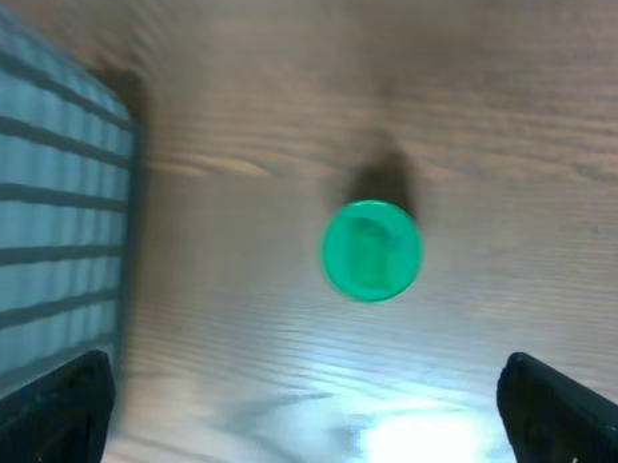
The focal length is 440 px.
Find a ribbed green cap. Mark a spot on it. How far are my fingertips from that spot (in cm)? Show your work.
Where the fingertips would meet: at (298, 377), depth ~ 9.5 cm
Ribbed green cap: at (371, 240), depth ~ 27.6 cm
Forward = object depth - fingertip depth = 27.6 - 9.5 = 18.1 cm
Right of the fingertips ~ 4.5 cm
Down from the fingertips ~ -2.3 cm
Straight-line distance = sqrt(forward**2 + right**2 + down**2) = sqrt(18.1**2 + 4.5**2 + (-2.3)**2) = 18.8 cm
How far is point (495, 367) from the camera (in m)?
0.334
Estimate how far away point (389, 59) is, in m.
0.358
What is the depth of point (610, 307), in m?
0.319
